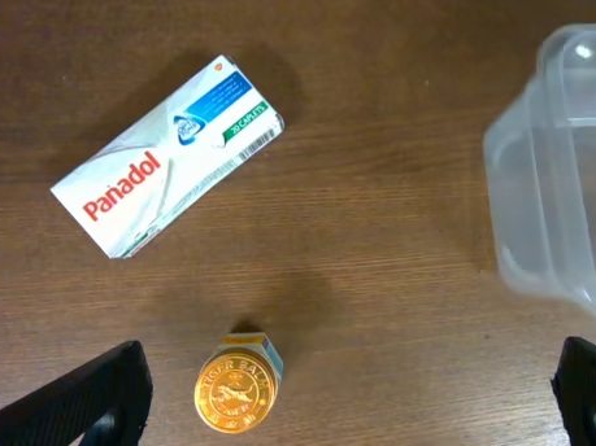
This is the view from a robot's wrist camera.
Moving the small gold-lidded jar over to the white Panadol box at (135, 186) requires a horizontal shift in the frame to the left.
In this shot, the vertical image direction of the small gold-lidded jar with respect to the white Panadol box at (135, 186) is down.
